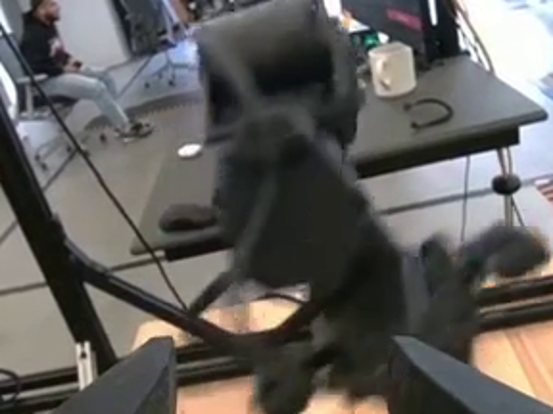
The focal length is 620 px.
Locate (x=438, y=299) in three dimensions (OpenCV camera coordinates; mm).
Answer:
(79, 46, 313)

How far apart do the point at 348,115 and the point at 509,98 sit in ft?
3.228

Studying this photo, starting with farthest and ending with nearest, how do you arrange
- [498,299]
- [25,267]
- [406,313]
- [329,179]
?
[25,267], [498,299], [406,313], [329,179]

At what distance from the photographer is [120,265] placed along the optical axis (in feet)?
10.386

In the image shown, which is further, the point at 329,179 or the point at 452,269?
the point at 452,269

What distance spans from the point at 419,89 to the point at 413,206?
5.705 feet

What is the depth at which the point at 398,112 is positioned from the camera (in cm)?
127.5

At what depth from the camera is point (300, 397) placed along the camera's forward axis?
1.140 feet

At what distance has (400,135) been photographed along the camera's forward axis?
1.154 m

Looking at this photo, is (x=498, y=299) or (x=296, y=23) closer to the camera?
(x=296, y=23)

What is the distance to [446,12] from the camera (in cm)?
146.5

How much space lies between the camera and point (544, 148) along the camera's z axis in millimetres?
3348

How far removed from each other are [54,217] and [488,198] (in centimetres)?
252.5

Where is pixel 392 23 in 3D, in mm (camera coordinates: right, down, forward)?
(210, -335, 1205)

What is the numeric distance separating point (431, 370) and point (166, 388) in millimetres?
39

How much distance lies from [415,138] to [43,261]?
669 mm

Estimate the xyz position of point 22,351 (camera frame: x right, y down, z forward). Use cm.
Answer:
(-113.5, 64.4, 267.8)

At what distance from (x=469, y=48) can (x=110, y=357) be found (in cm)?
113.1

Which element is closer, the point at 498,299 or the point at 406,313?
the point at 406,313

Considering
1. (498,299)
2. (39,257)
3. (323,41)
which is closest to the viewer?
(323,41)

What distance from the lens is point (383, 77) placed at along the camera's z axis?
1.359 meters

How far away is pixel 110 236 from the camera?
11.615 feet

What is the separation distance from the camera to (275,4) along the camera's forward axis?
0.340 meters
